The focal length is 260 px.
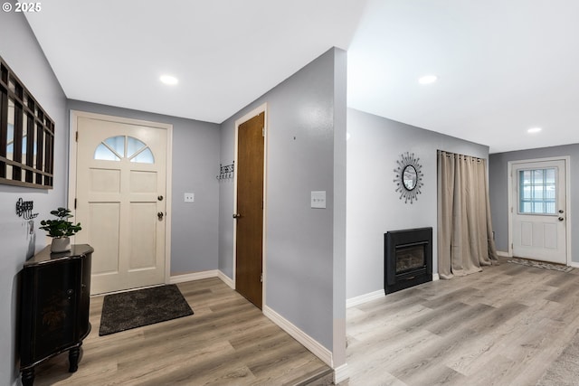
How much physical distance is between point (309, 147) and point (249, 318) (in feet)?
5.73

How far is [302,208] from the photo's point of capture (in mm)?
2174

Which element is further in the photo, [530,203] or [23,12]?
[530,203]

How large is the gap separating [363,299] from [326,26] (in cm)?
287

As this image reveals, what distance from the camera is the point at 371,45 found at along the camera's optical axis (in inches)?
74.4

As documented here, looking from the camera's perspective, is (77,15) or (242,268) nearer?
(77,15)

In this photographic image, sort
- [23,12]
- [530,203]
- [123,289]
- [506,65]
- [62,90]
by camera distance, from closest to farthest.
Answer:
1. [23,12]
2. [506,65]
3. [62,90]
4. [123,289]
5. [530,203]

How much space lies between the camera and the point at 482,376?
1836mm

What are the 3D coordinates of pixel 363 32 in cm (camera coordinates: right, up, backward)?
(49, 106, -173)

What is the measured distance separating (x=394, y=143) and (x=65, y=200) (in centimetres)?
403

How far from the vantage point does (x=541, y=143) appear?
4.93 metres

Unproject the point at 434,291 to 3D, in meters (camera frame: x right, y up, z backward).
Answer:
(1.94, -1.32, -3.50)

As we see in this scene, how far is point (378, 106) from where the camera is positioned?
3.08 metres

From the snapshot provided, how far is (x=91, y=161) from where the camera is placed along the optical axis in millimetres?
3064

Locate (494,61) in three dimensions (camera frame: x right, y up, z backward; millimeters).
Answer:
(1607, 1029, -2055)

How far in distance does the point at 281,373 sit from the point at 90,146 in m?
3.15

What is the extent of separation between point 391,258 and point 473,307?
3.27 feet

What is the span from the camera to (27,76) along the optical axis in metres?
1.68

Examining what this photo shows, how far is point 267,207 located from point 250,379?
142 cm

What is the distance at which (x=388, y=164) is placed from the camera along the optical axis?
346 cm

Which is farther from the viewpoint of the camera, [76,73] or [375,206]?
[375,206]

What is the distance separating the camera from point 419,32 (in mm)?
1714

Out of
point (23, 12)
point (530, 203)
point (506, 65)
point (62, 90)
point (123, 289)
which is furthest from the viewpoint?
point (530, 203)
